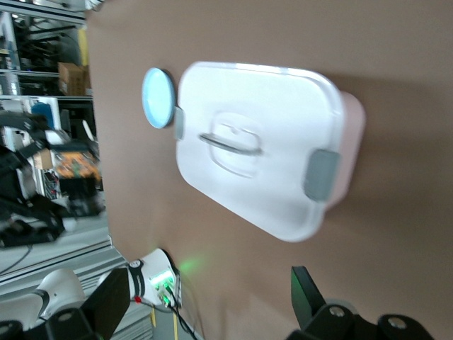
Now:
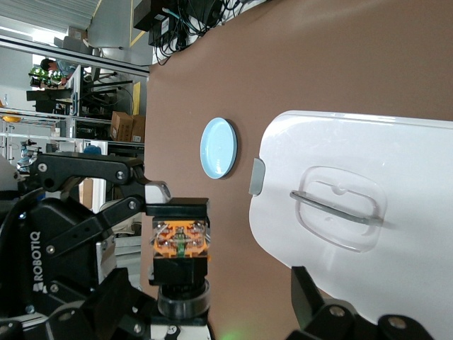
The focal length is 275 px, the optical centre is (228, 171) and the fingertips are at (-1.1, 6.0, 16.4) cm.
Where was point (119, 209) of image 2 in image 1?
[30, 148]
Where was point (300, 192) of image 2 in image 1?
[209, 134]
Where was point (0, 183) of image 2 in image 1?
out of view
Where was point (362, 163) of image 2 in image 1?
[248, 107]
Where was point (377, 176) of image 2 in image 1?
[258, 116]
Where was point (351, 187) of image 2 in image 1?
[243, 127]
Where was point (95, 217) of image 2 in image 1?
[14, 154]
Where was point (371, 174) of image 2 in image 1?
[254, 115]
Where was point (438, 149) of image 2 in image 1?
[291, 92]
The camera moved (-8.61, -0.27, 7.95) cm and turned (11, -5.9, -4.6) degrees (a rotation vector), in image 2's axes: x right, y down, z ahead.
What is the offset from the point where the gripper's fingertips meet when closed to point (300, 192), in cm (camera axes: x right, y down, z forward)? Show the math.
In image 1: (209, 134)
Lens distortion: small
With the camera's turn undone = (209, 134) rotated by (-11, 5.9, 4.6) degrees = (238, 187)
Parallax in x = 238 − 300 = -62 px
Pixels from centre = 238 − 228 = 10 px
Depth = (focal length × move right − pixels from centre × move ahead) / parallax = (275 × (-8.61) − 10 × 7.95) / (-62) = (-2367.75 − 79.5) / (-62) = -2447.25 / (-62) = 39.5 cm
Right of the camera = (x − centre x) × depth / focal length = (300 − 228) × 39.5 / 275 = 10.3 cm
Down from the camera = (y − centre y) × depth / focal length = (192 − 171) × 39.5 / 275 = 3.0 cm
Offset = (right, down, depth) − fingertips = (10.3, 3.0, 39.5) − (-1.1, 6.0, 16.4) = (11.4, -3.0, 23.1) cm
Would the fingertips close on that exact spot? no
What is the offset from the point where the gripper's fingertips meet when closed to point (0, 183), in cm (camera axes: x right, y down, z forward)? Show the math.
In image 1: out of view, so can't triangulate
Depth by eye ≈ 21.0 cm
Right of the camera ≈ -17.6 cm
Down from the camera ≈ 1.0 cm
Offset = (right, down, depth) − fingertips = (-17.6, 1.0, 21.0) − (-1.1, 6.0, 16.4) = (-16.5, -5.0, 4.6) cm
Would the fingertips close on that exact spot? no
